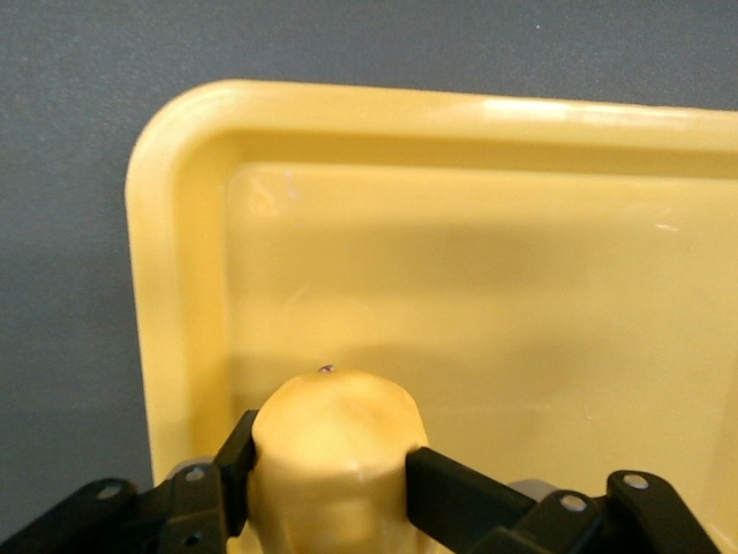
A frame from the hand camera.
Q1. In this picture, how far from the camera is the spot at pixel x=475, y=174, in inches?
A1. around 7.1 inches

Q2. Can you tell how far the tan-yellow potato near x=336, y=451 is from the camera, in inches?
A2. around 4.9 inches

Q3. What distance separates the tray floor near x=461, y=266 from the camera, in inches?
A3. around 7.5 inches

Q4. From where this photo was taken, how far away is the spot at pixel x=140, y=195, in inches?
A4. around 5.5 inches

Q5. Find the real distance, not the image one, between the spot at pixel x=620, y=120 and the tan-yellow potato near x=336, y=451. In inches, please.
A5. around 5.9 inches

Q6. Could you figure out which of the spot at pixel x=314, y=416 and the spot at pixel x=200, y=502 is farther away?
A6. the spot at pixel x=314, y=416

Q7. How far is the tray floor near x=461, y=266 away from the spot at pixel x=550, y=357, in inches?
A7. around 2.5 inches

Q8. What is the distance between the camera and the spot at pixel x=550, y=357, in inches?
A8. around 8.1 inches

